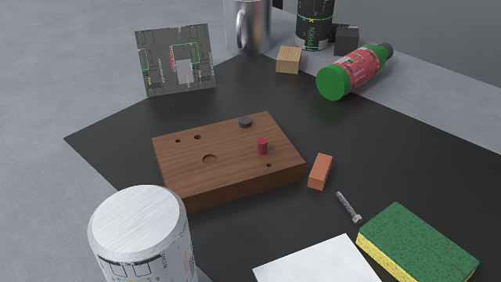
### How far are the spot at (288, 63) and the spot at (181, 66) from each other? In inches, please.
7 inches

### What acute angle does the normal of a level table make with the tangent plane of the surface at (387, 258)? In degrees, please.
2°

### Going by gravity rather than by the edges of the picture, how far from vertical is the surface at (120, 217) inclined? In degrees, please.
90°

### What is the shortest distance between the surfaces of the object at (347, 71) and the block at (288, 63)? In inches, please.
2 inches

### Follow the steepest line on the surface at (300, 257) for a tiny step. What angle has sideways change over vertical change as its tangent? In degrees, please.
90°

